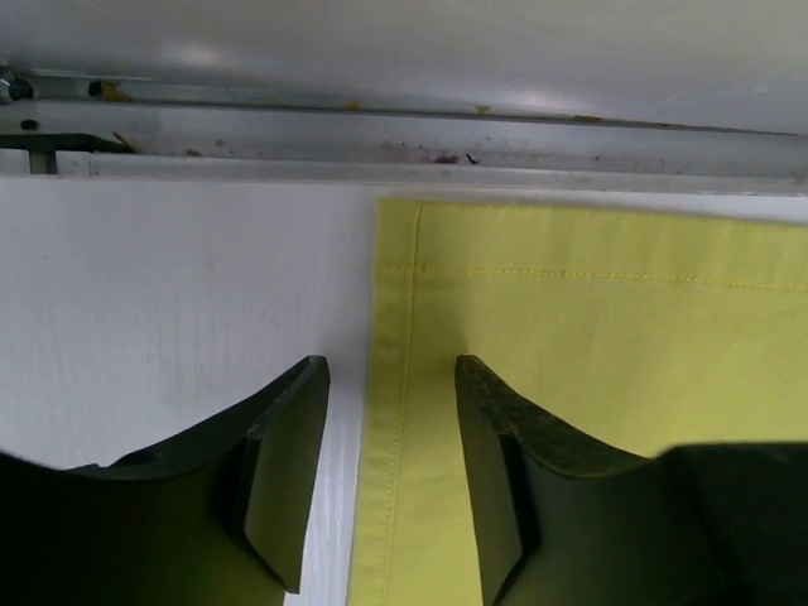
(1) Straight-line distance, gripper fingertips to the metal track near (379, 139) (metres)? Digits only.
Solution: 0.071
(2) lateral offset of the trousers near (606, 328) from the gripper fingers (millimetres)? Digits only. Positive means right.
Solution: +70
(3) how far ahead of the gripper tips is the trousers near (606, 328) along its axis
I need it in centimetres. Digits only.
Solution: 1.3
